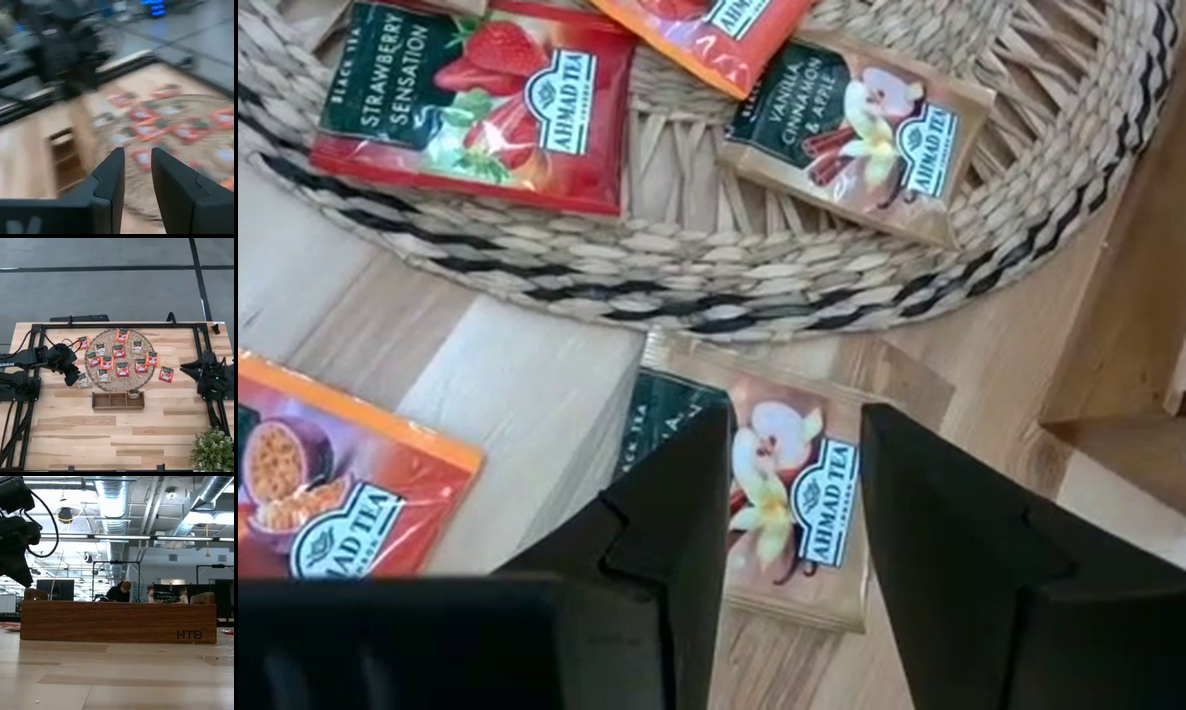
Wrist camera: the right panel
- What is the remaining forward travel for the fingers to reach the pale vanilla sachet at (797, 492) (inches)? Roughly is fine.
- In the pointing direction, the distance still to close between the jaws and the pale vanilla sachet at (797, 492) is 3 in.
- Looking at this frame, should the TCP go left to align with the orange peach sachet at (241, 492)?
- yep
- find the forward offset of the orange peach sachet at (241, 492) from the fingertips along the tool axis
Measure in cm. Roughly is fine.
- Moving straight along its axis, the tool tip reaches the level of the orange peach sachet at (241, 492) after 4 cm.
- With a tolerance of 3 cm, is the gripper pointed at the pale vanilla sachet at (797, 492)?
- nope
